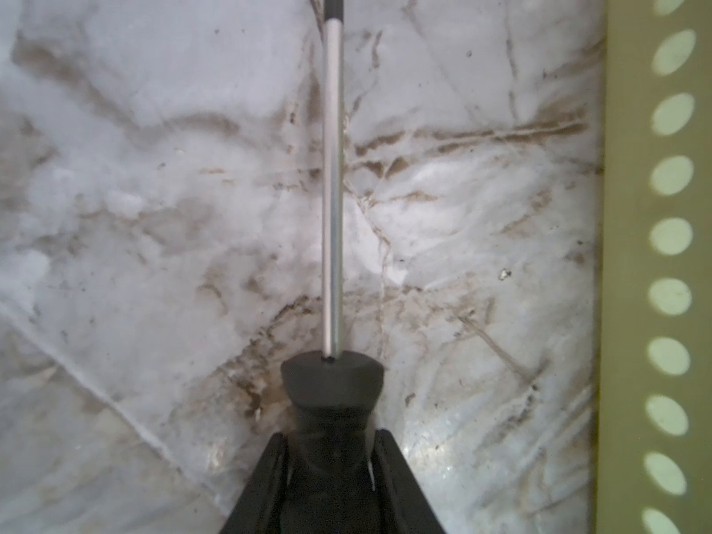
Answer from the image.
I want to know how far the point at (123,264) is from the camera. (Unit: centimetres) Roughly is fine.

9

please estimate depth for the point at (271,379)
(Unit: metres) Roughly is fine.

0.09

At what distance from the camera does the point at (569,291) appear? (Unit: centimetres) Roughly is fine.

11

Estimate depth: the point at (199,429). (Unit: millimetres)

89

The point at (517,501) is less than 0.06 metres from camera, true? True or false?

False.

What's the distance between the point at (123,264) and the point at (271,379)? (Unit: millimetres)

57

